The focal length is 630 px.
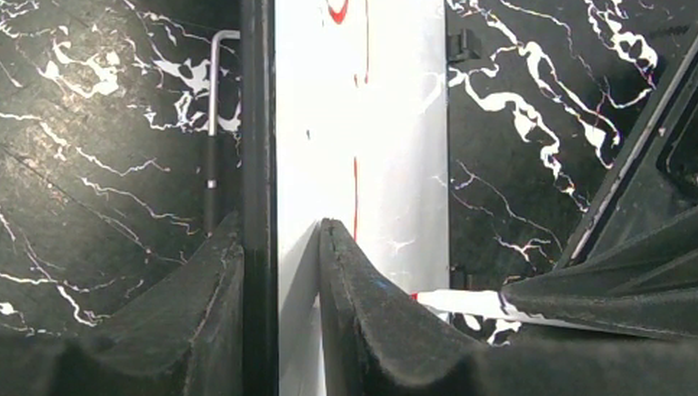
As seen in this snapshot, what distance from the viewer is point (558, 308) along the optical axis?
204 millimetres

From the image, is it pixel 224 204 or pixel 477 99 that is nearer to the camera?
pixel 224 204

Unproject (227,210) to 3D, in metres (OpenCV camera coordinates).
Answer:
(-0.072, 0.007, 0.364)

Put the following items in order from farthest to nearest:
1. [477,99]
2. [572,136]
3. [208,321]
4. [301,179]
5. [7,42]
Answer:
[572,136], [477,99], [7,42], [301,179], [208,321]

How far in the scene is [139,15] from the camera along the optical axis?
1.117 feet

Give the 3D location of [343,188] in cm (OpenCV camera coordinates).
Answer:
(-0.2, -0.3, 17.1)

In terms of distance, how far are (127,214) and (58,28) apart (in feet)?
0.360

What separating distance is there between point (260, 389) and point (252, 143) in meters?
0.045

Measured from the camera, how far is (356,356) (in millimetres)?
70

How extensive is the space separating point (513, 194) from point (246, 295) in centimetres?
35.0

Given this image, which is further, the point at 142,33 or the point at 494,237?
the point at 494,237

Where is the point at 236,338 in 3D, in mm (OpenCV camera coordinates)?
(-17, 21, 95)

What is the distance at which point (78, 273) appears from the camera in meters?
0.334

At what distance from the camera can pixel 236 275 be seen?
0.339 feet

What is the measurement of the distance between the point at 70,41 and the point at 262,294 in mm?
273

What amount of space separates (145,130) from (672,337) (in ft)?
0.893

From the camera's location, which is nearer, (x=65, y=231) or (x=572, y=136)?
(x=65, y=231)

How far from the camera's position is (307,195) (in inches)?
5.38

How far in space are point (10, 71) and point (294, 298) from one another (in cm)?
27.0

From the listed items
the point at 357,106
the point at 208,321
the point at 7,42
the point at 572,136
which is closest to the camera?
the point at 208,321

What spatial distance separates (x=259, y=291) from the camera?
115 millimetres

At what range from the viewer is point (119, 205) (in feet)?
1.117

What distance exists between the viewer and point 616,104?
0.472 meters
